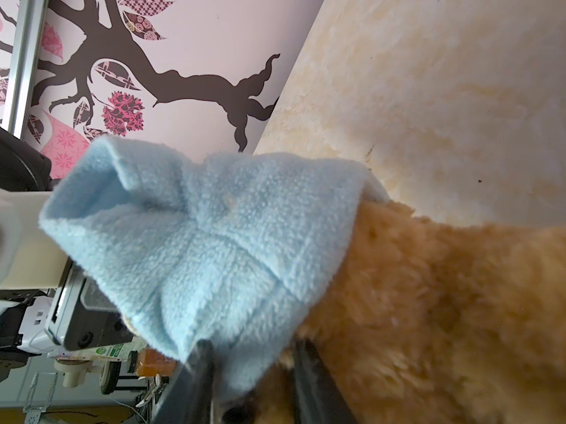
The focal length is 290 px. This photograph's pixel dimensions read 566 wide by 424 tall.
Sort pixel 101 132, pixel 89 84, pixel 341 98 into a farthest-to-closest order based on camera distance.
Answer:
pixel 101 132 > pixel 89 84 > pixel 341 98

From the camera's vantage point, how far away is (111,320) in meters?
0.166

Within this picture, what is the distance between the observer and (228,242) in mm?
89

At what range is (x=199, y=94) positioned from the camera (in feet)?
1.916

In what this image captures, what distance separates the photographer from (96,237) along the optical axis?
0.284 ft

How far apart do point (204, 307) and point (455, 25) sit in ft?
1.191

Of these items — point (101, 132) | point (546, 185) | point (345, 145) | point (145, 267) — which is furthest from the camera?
point (101, 132)

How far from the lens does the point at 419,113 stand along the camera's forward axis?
1.056ft

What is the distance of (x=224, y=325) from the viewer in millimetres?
86

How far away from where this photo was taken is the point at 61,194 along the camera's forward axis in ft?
0.298

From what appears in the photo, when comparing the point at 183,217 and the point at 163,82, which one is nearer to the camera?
the point at 183,217

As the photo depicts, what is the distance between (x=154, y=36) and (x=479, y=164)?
53.8cm

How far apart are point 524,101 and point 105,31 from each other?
23.28 inches

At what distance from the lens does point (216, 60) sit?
564 millimetres

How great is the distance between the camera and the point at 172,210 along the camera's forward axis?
0.095 meters

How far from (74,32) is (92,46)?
0.032 metres

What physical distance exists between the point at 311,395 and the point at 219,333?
0.029 m

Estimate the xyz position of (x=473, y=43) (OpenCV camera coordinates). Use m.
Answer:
(0.180, -0.152, 0.291)

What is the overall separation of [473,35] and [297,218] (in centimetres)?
31.7

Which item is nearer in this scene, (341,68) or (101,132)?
(341,68)

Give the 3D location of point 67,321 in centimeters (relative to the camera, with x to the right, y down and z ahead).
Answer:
(-11.0, 5.2, 14.3)

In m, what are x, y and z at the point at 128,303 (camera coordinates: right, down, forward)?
(-0.049, 0.027, 0.091)

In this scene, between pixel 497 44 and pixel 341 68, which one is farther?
pixel 341 68
